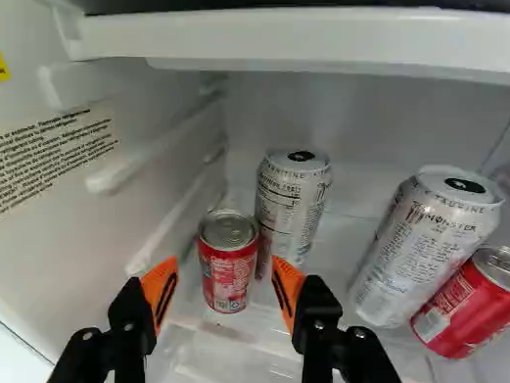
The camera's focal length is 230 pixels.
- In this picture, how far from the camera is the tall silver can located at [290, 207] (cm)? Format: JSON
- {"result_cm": 20.1}
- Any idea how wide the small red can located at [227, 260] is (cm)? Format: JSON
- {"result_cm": 5.2}
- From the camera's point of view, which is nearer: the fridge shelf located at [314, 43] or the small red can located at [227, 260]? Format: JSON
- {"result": "fridge shelf"}
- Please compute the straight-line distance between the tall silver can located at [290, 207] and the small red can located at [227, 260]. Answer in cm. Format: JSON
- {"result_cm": 7.1}
